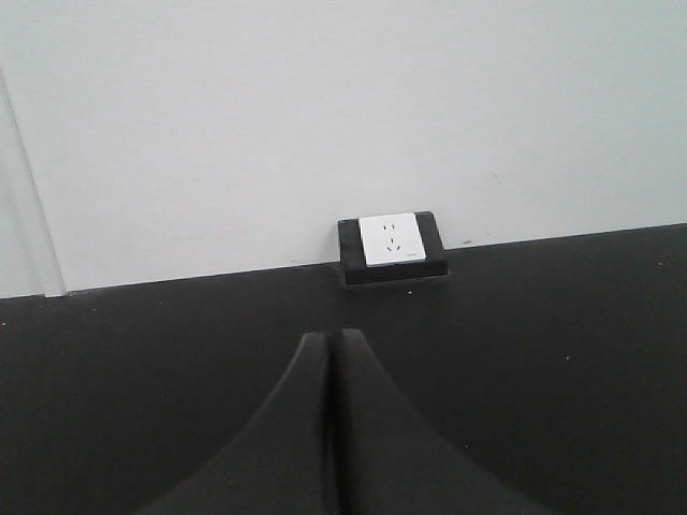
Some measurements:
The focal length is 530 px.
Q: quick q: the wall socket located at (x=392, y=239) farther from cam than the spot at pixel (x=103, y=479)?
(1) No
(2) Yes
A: 2
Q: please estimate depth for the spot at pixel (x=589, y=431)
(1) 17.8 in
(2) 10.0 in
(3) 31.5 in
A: 1
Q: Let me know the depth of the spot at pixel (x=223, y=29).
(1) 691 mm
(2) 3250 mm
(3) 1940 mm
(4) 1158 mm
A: 1
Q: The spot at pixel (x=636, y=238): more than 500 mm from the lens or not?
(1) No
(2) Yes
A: 2
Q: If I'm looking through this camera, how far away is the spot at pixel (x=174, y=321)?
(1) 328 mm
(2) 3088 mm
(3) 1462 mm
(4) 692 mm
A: 4
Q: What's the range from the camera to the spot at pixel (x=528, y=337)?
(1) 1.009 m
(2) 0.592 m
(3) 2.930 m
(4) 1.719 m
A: 2
